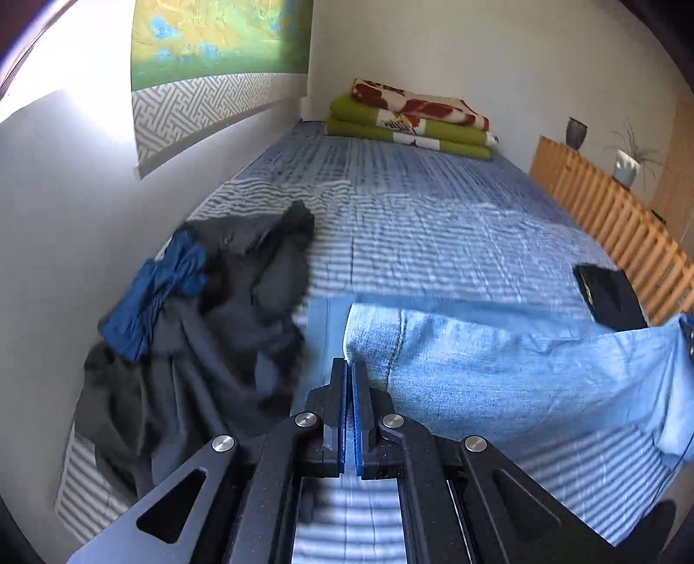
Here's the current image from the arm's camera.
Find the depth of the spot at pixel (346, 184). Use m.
0.713 m or so.
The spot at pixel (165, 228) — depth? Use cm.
About 48.1 cm.
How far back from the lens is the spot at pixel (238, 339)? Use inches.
11.6 in from the camera.
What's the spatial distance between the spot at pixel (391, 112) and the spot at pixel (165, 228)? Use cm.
Around 111.1 cm.
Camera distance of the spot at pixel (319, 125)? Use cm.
Around 137.5 cm.
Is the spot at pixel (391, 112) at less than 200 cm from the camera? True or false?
True
